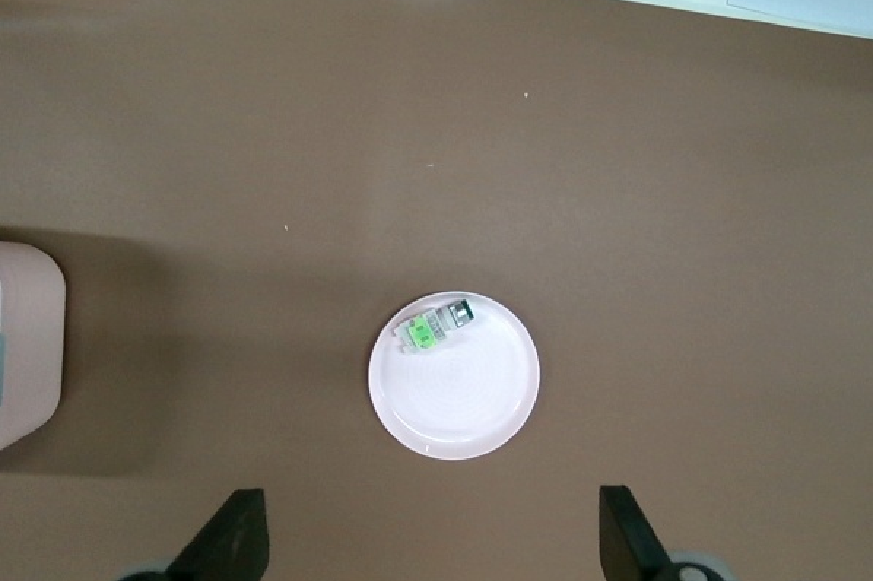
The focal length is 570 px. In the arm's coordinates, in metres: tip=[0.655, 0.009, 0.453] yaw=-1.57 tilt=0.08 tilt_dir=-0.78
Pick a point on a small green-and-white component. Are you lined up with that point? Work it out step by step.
Small green-and-white component: pixel (434, 326)
Going straight down, the gripper lands at: (433, 325)
Gap right in the image ≈ 0.001 m
Gap up in the image ≈ -0.001 m
Image right, in the arm's axes = (cos(yaw), sin(yaw)) = (cos(-1.57), sin(-1.57)) = (0.001, -1.000)
Image up, in the arm's axes = (-sin(yaw), cos(yaw)) = (1.000, 0.001)
Move = gap right * image right + gap up * image up = 0.001 * (0.001, -1.000) + (-0.001) * (1.000, 0.001) = (-0.001, -0.001) m
New position = tip + move = (0.655, 0.009) + (-0.001, -0.001) = (0.654, 0.008) m
Length of the move = sqrt((-0.001)^2 + (-0.001)^2) = 0.001 m
Lined up (within 0.02 m)? 0.001 < 0.02, so yes
